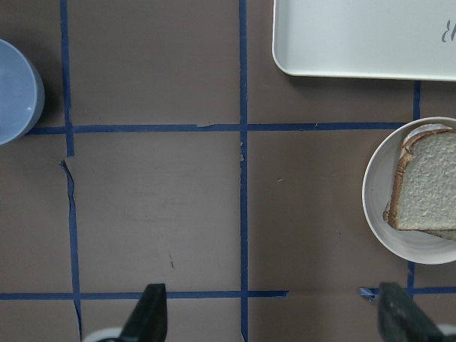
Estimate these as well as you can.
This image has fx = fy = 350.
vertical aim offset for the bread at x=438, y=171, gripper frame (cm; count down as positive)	-2.0
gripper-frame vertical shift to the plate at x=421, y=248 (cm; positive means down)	9.1
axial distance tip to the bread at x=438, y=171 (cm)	28.9
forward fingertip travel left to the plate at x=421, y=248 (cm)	31.8
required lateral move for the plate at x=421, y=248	right
